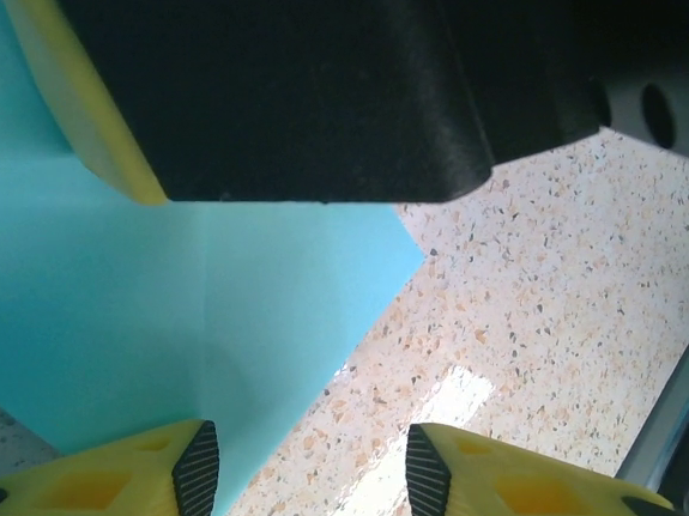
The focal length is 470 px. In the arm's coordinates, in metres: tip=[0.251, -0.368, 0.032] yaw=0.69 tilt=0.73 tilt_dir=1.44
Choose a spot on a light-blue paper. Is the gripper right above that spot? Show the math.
Light-blue paper: at (107, 317)
Going straight down, the gripper lands at: (263, 416)
Offset right in the picture ≈ -0.034 m
Offset up in the picture ≈ 0.026 m
Picture right, in the arm's axes = (cos(yaw), sin(yaw)) = (cos(0.69), sin(0.69)) = (0.771, 0.637)
Picture up, in the arm's axes = (-sin(yaw), cos(yaw)) = (-0.637, 0.771)
Move = offset right × picture right + offset up × picture up = -0.034 × (0.771, 0.637) + 0.026 × (-0.637, 0.771) = (-0.043, -0.002) m
Goal = tip + move = (0.251, -0.368) + (-0.043, -0.002) = (0.208, -0.370) m
Distance to move = √((-0.043)² + (-0.002)²) = 0.043 m
Lined up (within 0.02 m)? 0.043 ≥ 0.02, so no
